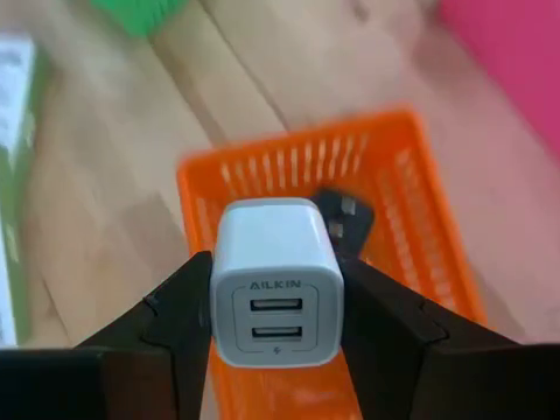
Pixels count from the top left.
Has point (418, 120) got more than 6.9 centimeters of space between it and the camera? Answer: Yep.
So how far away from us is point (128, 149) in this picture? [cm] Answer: 23.3 centimeters.
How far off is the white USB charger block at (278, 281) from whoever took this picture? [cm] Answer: 8.7 centimeters.
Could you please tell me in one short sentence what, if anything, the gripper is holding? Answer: The gripper is holding a white USB charger block.
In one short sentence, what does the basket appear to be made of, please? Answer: The basket appears to be made of plastic.
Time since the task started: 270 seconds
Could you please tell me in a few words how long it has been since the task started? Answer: 270 seconds
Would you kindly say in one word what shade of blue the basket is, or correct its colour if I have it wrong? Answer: Orange
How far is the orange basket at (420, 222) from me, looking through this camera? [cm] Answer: 18.0 centimeters.
